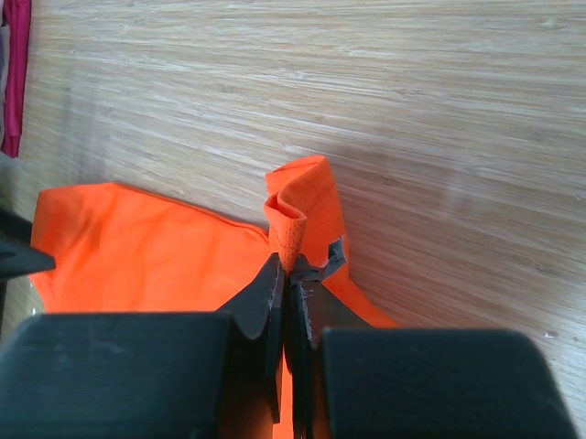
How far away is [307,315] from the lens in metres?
0.079

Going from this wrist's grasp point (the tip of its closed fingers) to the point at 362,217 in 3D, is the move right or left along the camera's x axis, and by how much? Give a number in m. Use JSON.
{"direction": "right", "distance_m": 0.045}

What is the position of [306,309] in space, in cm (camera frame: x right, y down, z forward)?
(0.3, 2.1, 8.2)

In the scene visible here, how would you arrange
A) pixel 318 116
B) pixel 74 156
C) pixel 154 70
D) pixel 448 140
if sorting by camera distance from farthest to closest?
pixel 74 156
pixel 154 70
pixel 318 116
pixel 448 140

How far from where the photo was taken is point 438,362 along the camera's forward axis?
32 millimetres

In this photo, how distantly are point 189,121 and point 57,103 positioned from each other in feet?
0.858

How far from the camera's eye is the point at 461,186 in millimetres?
193

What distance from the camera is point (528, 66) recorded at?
0.174m

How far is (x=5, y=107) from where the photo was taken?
1.655ft

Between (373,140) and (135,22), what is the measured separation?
0.940 ft

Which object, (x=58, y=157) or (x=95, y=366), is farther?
(x=58, y=157)

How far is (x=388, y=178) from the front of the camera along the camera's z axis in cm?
21.5

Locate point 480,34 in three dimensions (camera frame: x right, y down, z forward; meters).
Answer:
(0.097, -0.096, 0.185)

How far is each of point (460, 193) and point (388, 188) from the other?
40 millimetres

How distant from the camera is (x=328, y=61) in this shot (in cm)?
23.5

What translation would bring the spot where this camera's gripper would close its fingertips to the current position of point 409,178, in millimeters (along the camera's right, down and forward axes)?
(70, -41, 59)

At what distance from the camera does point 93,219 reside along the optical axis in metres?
0.402

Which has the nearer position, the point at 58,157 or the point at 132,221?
the point at 132,221

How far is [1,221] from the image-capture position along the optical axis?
1.267 feet

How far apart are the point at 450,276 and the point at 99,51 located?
1.383ft

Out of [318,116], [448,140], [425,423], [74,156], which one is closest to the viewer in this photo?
[425,423]

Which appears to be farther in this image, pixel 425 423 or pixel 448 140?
pixel 448 140

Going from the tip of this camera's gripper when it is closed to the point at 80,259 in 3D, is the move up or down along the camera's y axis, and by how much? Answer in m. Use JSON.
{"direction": "down", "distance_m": 0.030}

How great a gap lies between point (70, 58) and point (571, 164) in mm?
509

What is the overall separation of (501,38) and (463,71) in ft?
0.071

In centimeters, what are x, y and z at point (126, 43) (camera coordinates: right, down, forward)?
(-17.2, -18.0, 36.4)

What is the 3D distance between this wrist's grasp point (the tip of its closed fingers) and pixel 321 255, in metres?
0.015
